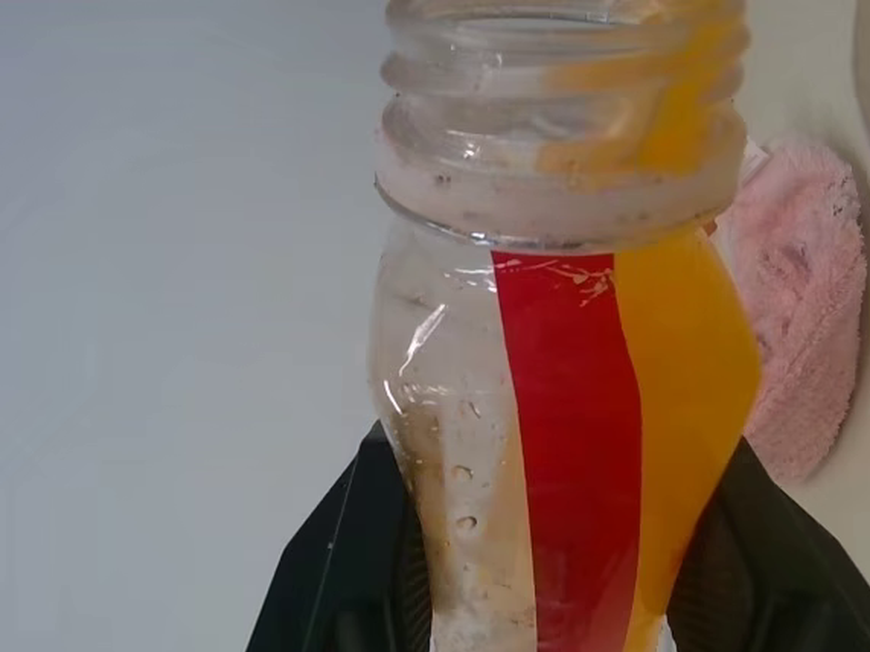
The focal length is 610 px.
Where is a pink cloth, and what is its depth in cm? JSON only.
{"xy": [790, 229], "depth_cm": 33.3}
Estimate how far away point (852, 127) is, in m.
0.336
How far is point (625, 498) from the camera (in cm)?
6.3
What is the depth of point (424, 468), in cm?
6.9
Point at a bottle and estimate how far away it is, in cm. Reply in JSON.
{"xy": [564, 372], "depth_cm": 5.8}
